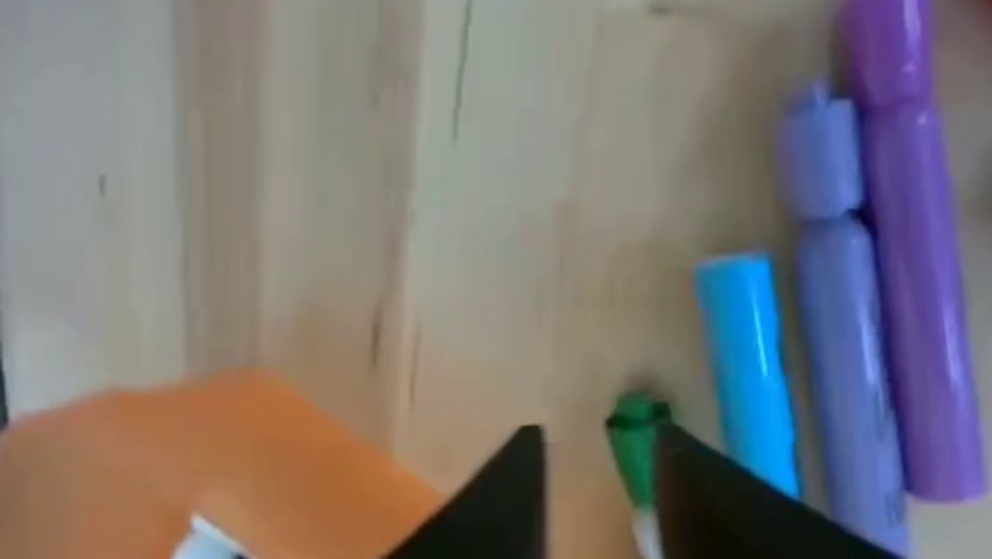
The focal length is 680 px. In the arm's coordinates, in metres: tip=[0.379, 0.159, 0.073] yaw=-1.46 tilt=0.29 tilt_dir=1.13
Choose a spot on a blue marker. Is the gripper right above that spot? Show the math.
Blue marker: at (742, 326)
Going straight down, the gripper lands at: (657, 360)
Error right in the image ≈ 0.021 m
Error up in the image ≈ 0.012 m
Image right, in the arm's axes = (cos(yaw), sin(yaw)) = (cos(-1.46), sin(-1.46)) = (0.111, -0.994)
Image up, in the arm's axes = (-sin(yaw), cos(yaw)) = (0.994, 0.111)
Move = error right × image right + error up × image up = 0.021 × (0.111, -0.994) + 0.012 × (0.994, 0.111) = (0.014, -0.020) m
Target = tip + move = (0.379, 0.159) + (0.014, -0.020) = (0.393, 0.139) m
Distance to move = √(0.014² + (-0.020)²) = 0.024 m
Lined up (within 0.02 m)? 0.024 ≥ 0.02, so no
